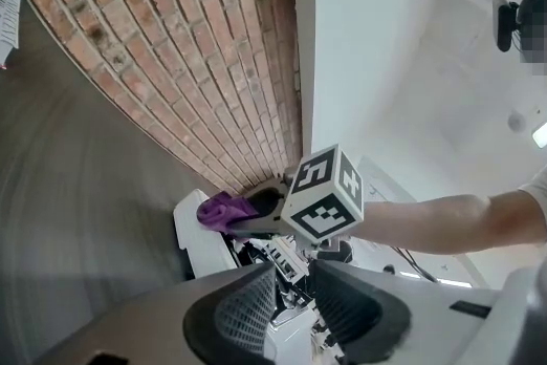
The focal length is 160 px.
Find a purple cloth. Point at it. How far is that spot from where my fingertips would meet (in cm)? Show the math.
Where the fingertips would meet: pixel (305, 258), depth ≈ 11.0 cm
Purple cloth: pixel (222, 208), depth ≈ 21.6 cm
Forward = object depth − fingertip depth = 21.6 − 11.0 = 10.6 cm
Right of the fingertips ≈ -11.1 cm
Down from the fingertips ≈ -2.1 cm
Straight-line distance = √(forward² + right² + down²) = √(10.6² + (-11.1)² + (-2.1)²) = 15.5 cm
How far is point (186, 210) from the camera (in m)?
0.289
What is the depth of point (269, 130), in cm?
90.1
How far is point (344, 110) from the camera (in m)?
1.063
